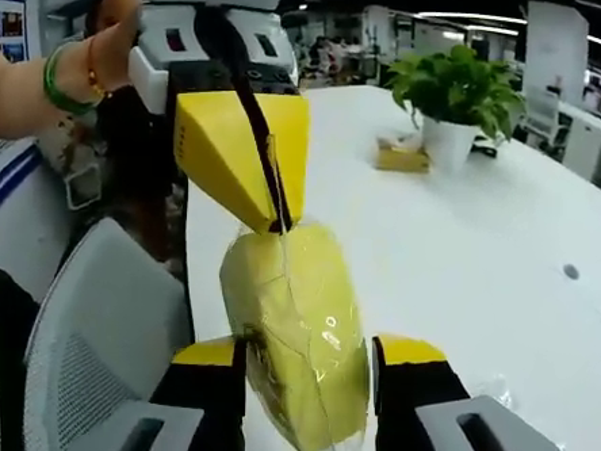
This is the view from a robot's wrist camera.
- Please tell me the depth of the point at [291, 7] as seen from the camera. Use mm. No need to be exact. Answer in JSON.
- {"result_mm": 4333}
- Please tell me the depth of the point at [535, 183] as seen from the camera. Use mm. No need to be exact. Answer in JSON.
- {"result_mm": 599}
- Please tell me the depth of the point at [487, 104] as seen from the camera. Use mm. No need to be exact. Answer in JSON.
- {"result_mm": 524}
